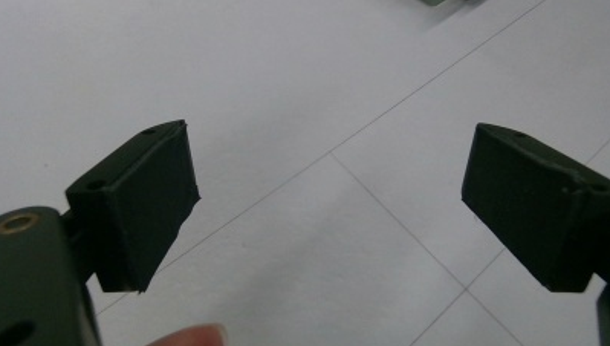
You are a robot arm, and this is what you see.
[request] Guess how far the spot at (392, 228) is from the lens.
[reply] 0.161 metres
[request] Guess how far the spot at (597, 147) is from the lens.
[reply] 0.179 metres
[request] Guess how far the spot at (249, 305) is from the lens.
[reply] 0.146 metres
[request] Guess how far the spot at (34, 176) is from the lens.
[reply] 0.181 metres
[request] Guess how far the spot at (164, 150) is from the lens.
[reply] 0.084 metres
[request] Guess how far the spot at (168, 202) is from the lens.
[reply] 0.086 metres
